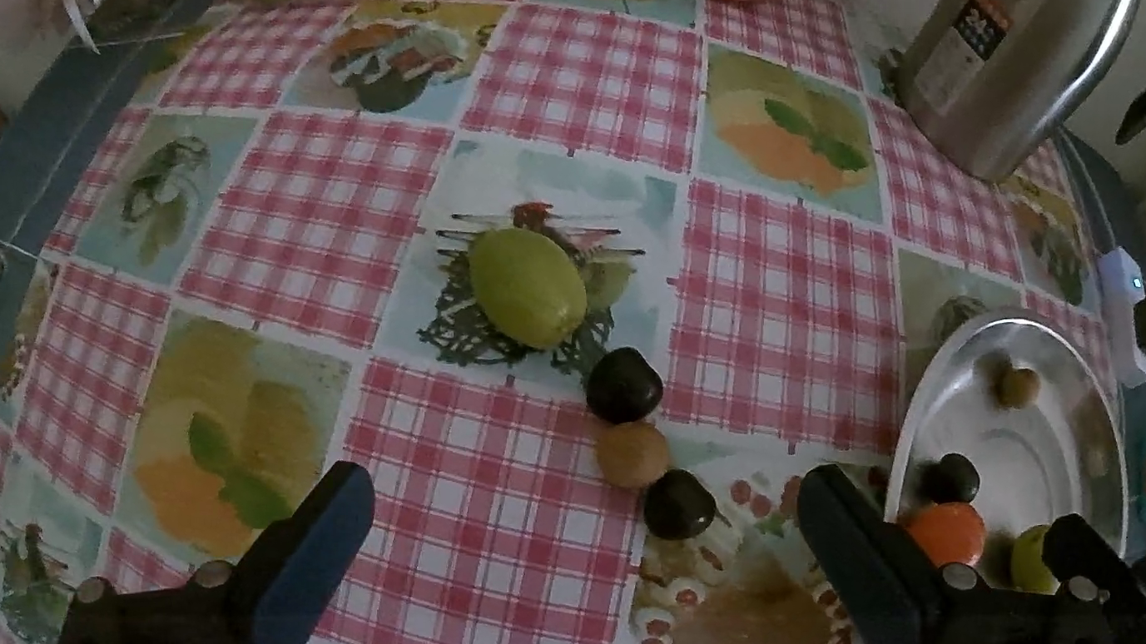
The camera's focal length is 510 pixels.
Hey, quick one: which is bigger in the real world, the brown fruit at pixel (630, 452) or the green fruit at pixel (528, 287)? green fruit
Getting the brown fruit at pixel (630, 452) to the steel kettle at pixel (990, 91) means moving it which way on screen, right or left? right
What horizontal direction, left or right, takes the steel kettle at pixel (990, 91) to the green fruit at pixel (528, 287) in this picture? left
